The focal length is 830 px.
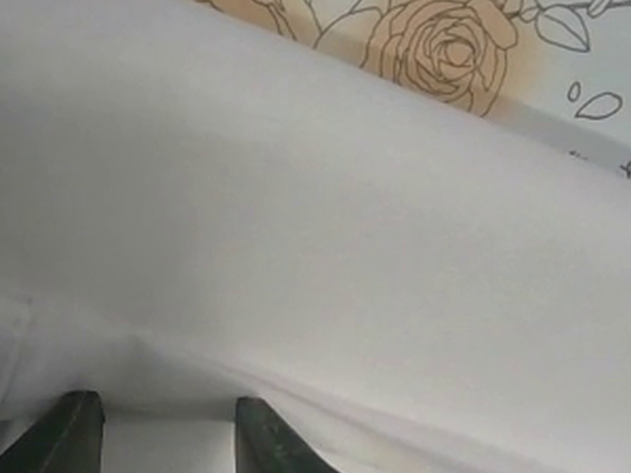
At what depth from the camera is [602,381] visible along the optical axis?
0.169 metres

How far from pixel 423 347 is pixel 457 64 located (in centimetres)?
5.0

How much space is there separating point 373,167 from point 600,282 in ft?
0.167

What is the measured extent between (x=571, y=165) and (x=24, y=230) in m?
0.096

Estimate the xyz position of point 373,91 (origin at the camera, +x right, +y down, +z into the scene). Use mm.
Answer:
(9, -23, 139)

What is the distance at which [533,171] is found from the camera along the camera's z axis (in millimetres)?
153

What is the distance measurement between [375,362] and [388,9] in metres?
0.061

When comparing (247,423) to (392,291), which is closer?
(247,423)

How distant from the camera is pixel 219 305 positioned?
0.141m

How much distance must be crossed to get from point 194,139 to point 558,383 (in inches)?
3.40

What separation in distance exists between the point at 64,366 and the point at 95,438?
1.4 centimetres

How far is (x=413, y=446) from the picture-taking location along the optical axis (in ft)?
0.527

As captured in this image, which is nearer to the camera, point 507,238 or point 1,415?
point 1,415

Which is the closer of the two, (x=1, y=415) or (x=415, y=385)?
(x=1, y=415)

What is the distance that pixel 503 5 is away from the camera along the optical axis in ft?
0.472

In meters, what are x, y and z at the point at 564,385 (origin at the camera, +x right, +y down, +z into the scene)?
(0.047, 0.029, 0.167)

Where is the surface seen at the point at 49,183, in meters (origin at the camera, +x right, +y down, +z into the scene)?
(-0.041, -0.008, 0.124)

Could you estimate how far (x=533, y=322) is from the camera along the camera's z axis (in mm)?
160

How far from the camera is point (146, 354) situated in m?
0.138

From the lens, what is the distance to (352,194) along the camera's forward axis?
0.463ft

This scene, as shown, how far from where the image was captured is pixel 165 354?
0.139 meters
